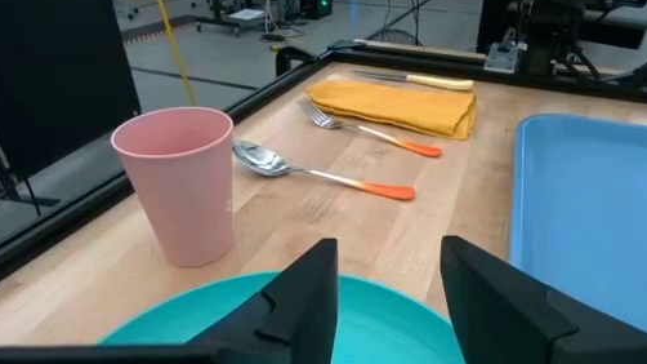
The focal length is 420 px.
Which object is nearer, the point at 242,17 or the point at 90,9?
the point at 90,9

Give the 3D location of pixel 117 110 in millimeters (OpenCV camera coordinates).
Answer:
(-1134, -396, 2360)

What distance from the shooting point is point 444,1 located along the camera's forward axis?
4.29 metres

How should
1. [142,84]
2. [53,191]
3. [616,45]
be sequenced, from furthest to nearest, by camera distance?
[142,84], [53,191], [616,45]

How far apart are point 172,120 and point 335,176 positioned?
0.584ft

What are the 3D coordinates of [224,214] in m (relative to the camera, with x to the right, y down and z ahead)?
(-0.077, 0.026, 0.333)

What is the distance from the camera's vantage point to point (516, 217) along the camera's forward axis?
0.34m

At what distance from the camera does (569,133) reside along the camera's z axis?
51.0 cm

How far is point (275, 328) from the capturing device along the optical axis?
0.06 metres

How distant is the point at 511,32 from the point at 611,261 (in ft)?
2.04

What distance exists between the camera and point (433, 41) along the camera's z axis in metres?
3.12

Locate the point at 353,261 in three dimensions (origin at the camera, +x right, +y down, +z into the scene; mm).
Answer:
(25, 64, 340)

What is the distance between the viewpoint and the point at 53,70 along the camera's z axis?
1960 mm

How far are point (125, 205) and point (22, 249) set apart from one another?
0.09 m

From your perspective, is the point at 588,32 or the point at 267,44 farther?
the point at 267,44

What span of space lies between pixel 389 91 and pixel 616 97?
0.37 meters

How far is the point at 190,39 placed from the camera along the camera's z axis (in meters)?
3.90

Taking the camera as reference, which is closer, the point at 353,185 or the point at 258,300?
the point at 258,300

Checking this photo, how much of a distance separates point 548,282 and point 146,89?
298.1 cm

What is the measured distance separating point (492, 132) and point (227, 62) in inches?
120.38

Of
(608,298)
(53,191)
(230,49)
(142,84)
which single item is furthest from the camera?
(230,49)

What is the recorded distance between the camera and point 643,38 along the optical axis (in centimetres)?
88.0

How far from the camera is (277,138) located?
0.53 meters
